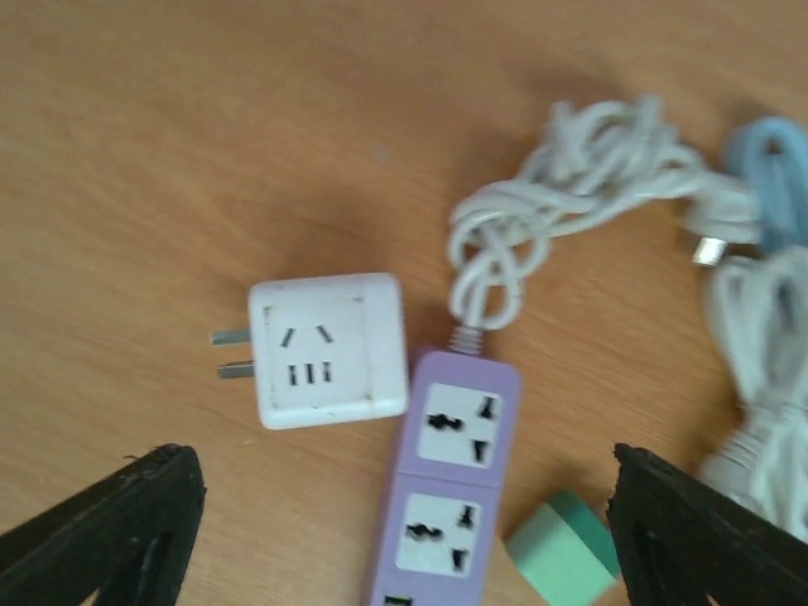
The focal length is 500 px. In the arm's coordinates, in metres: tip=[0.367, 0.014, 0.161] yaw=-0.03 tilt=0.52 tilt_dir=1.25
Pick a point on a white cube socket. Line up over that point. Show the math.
White cube socket: at (326, 335)
Going straight down, the gripper lands at: (364, 397)
Error right in the image ≈ -0.015 m
Error up in the image ≈ 0.024 m
Image right, in the arm's axes = (cos(yaw), sin(yaw)) = (cos(-0.03), sin(-0.03)) = (1.000, -0.030)
Image up, in the arm's axes = (-sin(yaw), cos(yaw)) = (0.030, 1.000)
Move = error right × image right + error up × image up = -0.015 × (1.000, -0.030) + 0.024 × (0.030, 1.000) = (-0.014, 0.024) m
Target = tip + move = (0.367, 0.014) + (-0.014, 0.024) = (0.353, 0.038) m
Distance to move = √((-0.014)² + 0.024²) = 0.028 m
Lined up to begin with (within 0.02 m)? 0.028 ≥ 0.02, so no
